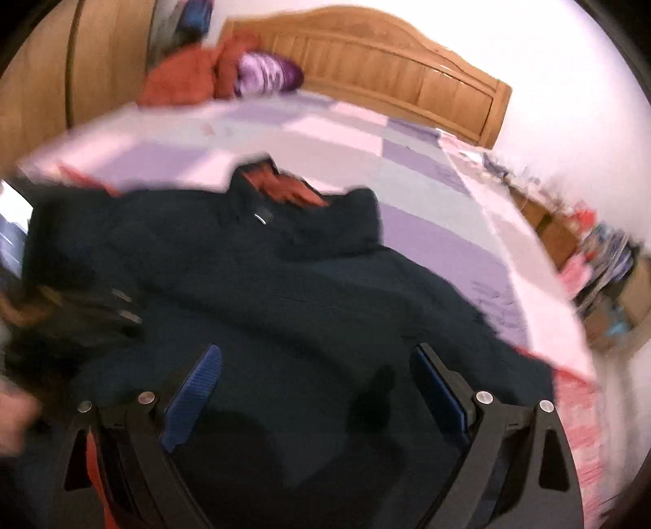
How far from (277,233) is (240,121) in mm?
642

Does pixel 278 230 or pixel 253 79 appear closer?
pixel 278 230

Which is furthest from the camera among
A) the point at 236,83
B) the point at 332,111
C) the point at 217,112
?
the point at 332,111

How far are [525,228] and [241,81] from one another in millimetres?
1327

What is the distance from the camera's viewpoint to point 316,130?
0.70 meters

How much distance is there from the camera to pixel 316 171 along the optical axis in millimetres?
459

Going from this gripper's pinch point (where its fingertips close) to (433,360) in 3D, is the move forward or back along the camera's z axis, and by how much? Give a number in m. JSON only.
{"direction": "back", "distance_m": 0.034}

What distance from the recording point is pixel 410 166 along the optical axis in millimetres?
649

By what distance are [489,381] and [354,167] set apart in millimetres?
493

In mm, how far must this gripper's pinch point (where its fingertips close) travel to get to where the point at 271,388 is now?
48

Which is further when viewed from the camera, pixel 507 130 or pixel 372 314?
pixel 507 130

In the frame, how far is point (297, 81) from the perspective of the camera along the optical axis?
3.864ft

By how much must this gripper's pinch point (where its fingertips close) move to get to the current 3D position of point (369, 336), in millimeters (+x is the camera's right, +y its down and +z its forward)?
(34, 9, 45)

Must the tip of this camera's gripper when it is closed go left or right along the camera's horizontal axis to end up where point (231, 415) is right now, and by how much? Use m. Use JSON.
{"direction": "left", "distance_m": 0.054}

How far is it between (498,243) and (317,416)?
1.763 feet

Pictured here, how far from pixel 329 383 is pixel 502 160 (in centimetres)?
170.5

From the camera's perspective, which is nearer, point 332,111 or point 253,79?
point 253,79

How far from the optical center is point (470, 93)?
3.321 ft

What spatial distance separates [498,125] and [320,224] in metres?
1.65

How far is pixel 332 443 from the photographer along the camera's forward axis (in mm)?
122

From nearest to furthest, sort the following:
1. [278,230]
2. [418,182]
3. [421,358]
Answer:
[421,358]
[278,230]
[418,182]

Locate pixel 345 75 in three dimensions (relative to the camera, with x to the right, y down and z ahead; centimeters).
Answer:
(15.4, -122.2, 117.2)

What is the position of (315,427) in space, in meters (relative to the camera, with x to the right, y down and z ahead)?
(-0.003, 0.092, 0.129)

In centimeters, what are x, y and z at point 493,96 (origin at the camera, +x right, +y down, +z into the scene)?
(106.9, -109.2, 95.5)

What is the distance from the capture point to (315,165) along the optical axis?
48.5 cm

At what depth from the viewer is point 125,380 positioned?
0.377ft

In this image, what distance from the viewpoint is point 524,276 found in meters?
0.40
